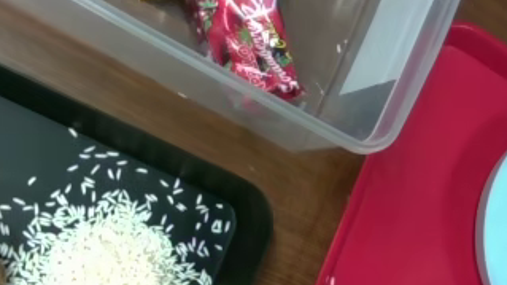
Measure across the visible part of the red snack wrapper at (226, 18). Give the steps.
True span ≈ 5.0 cm
Edge pixels: (196, 29), (276, 2)
Span in the image = √((276 − 196)² + (29 − 2)²) = 84 px
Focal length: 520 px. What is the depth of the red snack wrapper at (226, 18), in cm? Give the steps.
Distance = focal length × true span / span in the image = 520 × 5.0 / 84 = 31.0 cm
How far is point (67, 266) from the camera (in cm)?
29.6
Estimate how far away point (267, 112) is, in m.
0.268
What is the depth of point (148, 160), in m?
0.311
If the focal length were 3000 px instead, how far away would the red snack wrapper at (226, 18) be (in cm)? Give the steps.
Distance = focal length × true span / span in the image = 3000 × 5.0 / 84 = 178.6 cm
